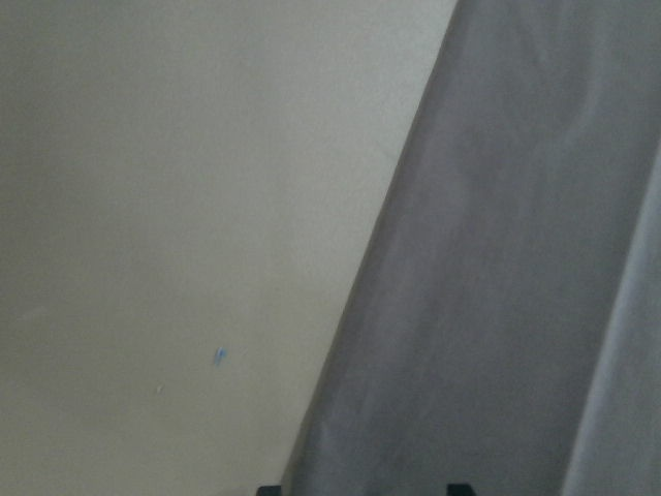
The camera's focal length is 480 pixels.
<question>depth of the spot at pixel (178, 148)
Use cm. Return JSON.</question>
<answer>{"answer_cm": 15.6}</answer>
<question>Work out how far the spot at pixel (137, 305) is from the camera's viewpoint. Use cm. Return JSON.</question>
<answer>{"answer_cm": 15.1}</answer>
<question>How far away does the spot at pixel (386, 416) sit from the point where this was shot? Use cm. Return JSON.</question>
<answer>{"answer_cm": 17.0}</answer>
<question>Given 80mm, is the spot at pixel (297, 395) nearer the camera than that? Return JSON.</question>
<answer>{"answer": false}</answer>
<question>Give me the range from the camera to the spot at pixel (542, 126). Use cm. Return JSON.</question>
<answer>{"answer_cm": 19.0}</answer>
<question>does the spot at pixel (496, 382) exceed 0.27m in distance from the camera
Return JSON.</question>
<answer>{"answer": false}</answer>
